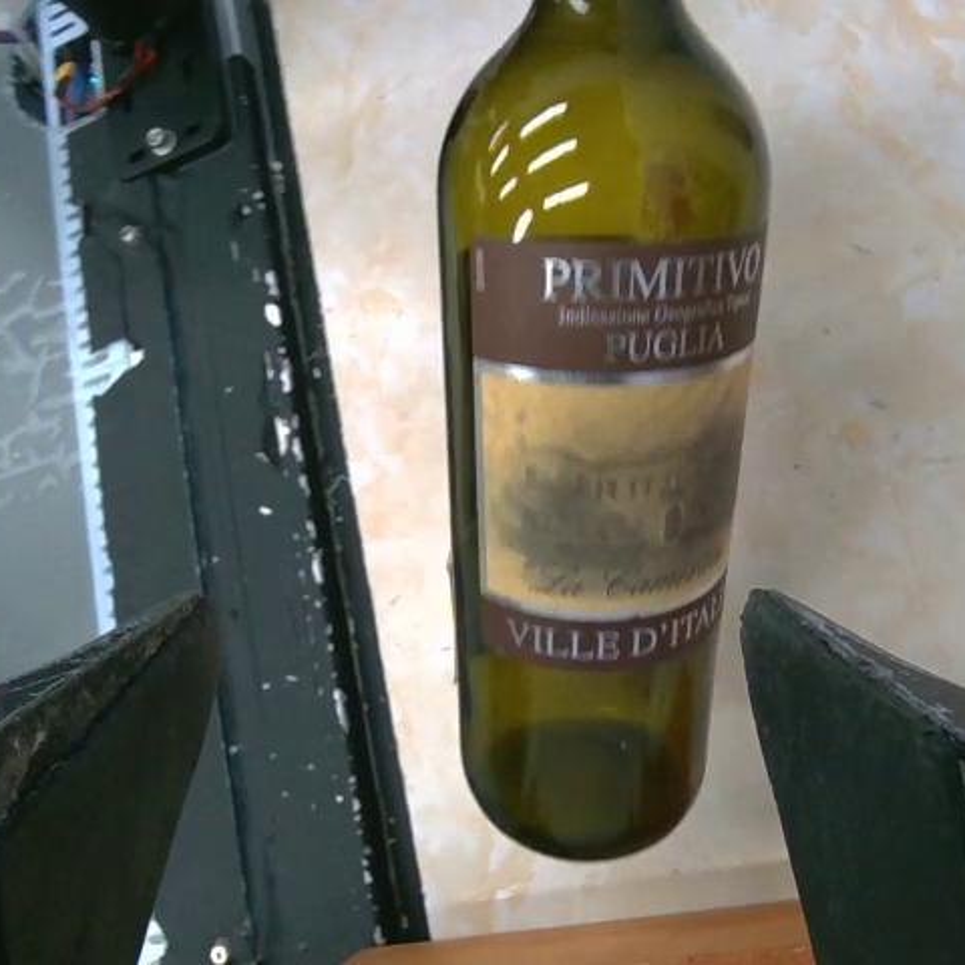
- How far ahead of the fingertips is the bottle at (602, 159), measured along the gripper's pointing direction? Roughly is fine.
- Ignoring sideways offset, the bottle at (602, 159) is ahead of the fingertips along the tool axis by 3 inches.
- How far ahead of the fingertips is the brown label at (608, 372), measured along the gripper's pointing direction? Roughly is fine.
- Ignoring sideways offset, the brown label at (608, 372) is ahead of the fingertips along the tool axis by 2 inches.
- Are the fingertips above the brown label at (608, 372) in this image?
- No.
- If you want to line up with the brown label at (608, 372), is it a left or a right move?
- Aligning the TCP with the brown label at (608, 372) requires a shift to the right.
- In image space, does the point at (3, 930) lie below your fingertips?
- Yes.
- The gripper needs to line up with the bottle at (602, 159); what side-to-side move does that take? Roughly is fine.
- Measured left/right from the fingertips, the bottle at (602, 159) sits 1 inch to the right.
